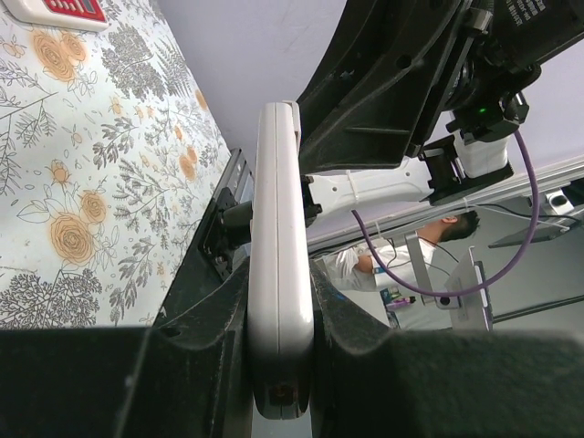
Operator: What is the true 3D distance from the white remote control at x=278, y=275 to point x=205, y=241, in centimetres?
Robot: 40.5 centimetres.
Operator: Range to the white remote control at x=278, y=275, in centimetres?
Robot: 9.4 centimetres.
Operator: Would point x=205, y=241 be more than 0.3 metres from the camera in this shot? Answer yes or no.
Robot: Yes.
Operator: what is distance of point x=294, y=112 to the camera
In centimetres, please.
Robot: 16.5 centimetres.
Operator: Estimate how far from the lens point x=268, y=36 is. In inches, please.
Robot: 26.8 inches.
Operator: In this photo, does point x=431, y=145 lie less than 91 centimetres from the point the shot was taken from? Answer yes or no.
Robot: Yes.
